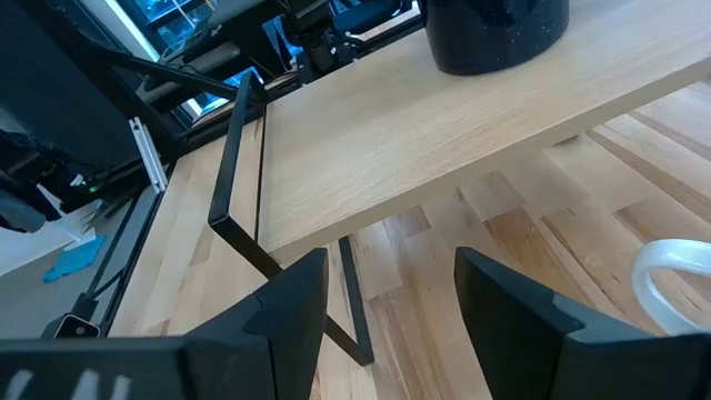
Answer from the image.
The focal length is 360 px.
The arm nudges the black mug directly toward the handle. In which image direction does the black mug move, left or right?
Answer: Right.
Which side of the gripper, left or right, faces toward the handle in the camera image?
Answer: Right.
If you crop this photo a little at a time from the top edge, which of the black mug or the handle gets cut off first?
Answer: The black mug.
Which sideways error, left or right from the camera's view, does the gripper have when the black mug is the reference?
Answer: Left.
